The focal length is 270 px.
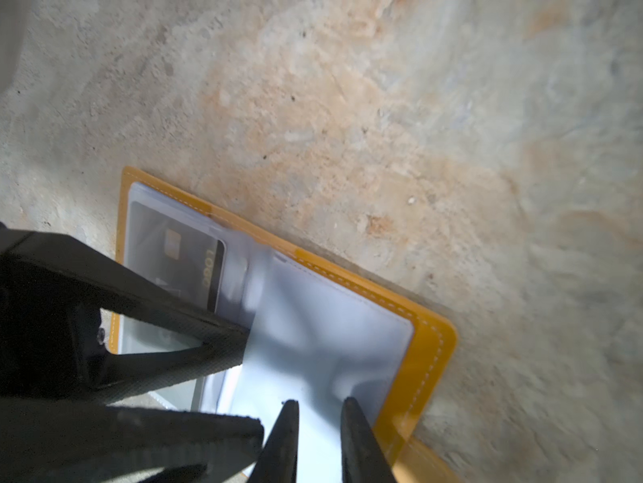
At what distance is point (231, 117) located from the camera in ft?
0.36

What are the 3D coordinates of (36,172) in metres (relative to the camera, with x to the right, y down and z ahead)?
(-0.198, -0.045, 0.187)

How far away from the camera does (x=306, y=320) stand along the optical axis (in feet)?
0.34

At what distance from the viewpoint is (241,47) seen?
106 mm

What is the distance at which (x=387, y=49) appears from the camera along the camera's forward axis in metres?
0.08

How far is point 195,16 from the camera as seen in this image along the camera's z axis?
0.11 m

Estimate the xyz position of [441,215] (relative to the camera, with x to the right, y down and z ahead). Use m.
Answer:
(0.036, -0.007, 0.082)

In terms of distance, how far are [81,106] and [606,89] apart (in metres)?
0.23

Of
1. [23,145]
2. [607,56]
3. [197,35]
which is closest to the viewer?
[607,56]

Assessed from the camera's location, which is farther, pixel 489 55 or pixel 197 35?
pixel 197 35

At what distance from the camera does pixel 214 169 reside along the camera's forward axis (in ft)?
0.39

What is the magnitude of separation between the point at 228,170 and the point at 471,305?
10.1 cm

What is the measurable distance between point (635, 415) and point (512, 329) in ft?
0.10

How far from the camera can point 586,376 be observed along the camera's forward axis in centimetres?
7.1

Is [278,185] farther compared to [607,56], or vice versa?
[278,185]

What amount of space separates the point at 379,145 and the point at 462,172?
0.03m

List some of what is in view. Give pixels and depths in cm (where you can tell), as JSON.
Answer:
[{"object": "lifted clear sleeve", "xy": [319, 342]}, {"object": "black card", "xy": [189, 259], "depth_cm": 12.9}]

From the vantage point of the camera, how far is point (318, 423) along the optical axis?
0.340ft
